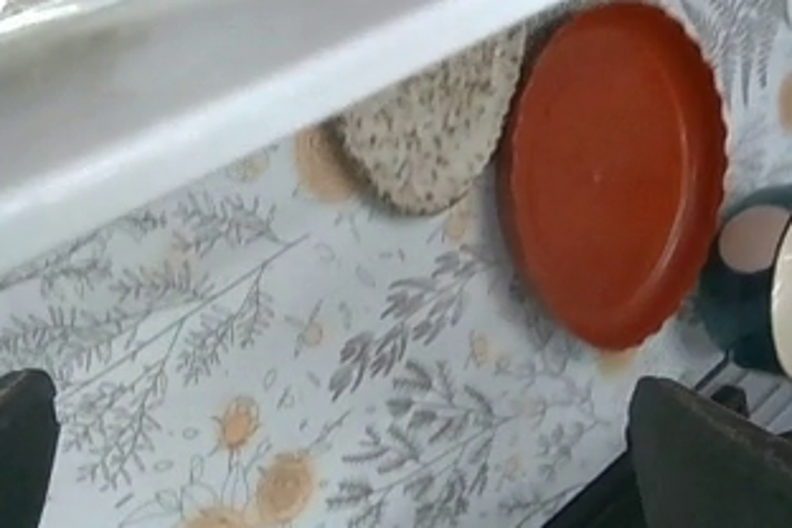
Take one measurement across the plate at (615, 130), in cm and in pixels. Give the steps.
Real span ≈ 16.7 cm
Opposite edges: (580, 335), (646, 7)
Span in pixels = √((646 - 580)² + (335 - 7)²) = 335 px
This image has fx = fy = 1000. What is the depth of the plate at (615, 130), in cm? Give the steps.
Depth = focal length × real span / span in pixels = 1000 × 16.7 / 335 = 49.9 cm
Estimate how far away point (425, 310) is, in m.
0.445
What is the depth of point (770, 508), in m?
0.102
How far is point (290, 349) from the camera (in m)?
0.401
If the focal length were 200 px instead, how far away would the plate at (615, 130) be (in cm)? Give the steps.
Depth = focal length × real span / span in pixels = 200 × 16.7 / 335 = 10.0 cm
